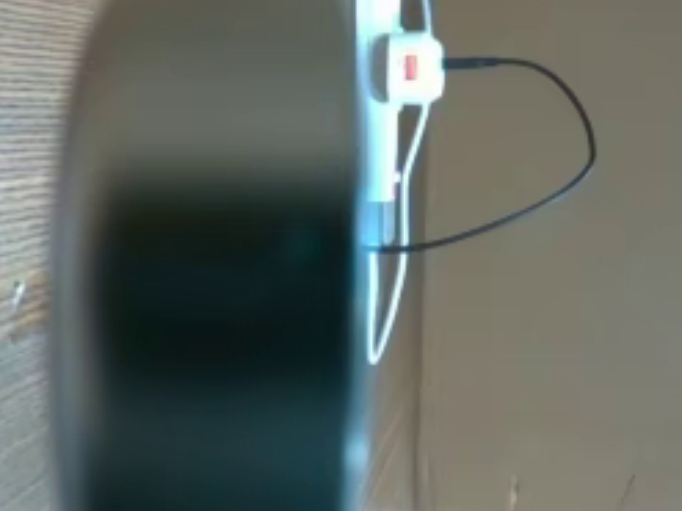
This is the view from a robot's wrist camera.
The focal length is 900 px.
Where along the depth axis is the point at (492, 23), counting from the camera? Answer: I'd say 96.9 cm.
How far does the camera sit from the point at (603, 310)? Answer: Somewhere near 96.6 cm.
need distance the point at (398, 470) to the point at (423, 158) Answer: They're about 33.0 cm apart.
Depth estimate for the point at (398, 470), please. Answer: I'd say 92.9 cm.
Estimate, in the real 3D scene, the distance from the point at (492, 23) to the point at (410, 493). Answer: ~51.0 cm
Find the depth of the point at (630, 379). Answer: It's 96.8 cm away.
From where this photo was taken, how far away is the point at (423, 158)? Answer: About 99.1 cm.
